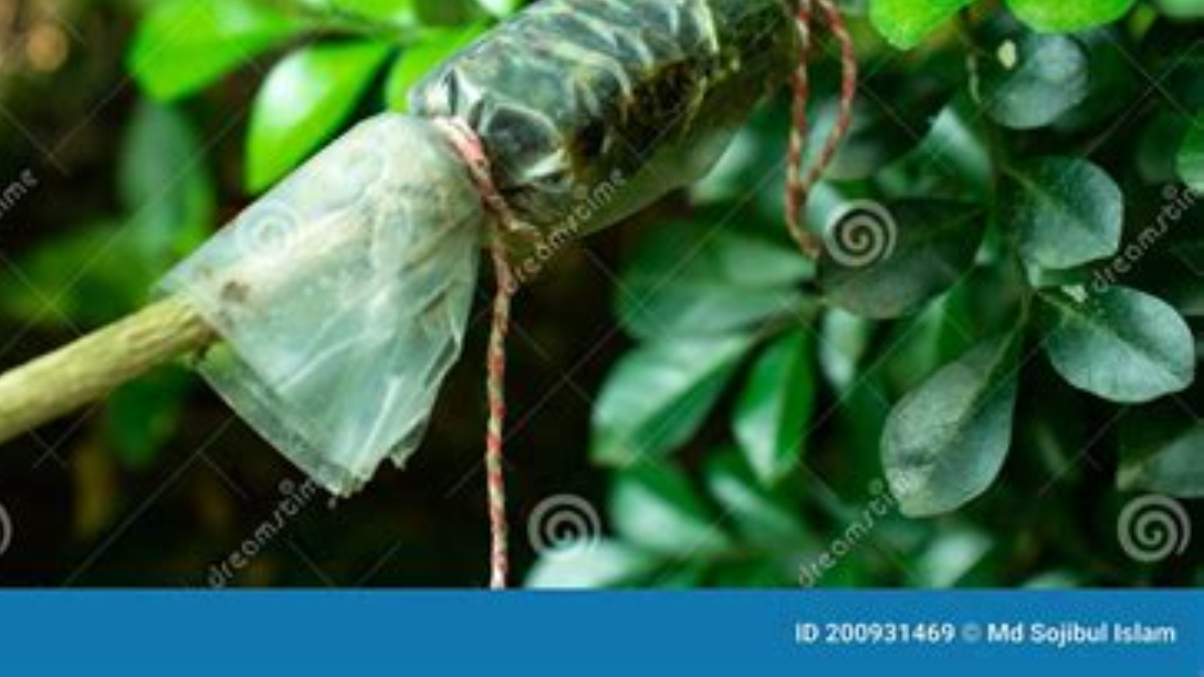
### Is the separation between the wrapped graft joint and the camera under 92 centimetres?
Yes

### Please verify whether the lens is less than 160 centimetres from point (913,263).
Yes

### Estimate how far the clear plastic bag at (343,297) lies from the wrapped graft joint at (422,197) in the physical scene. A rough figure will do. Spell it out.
Three centimetres

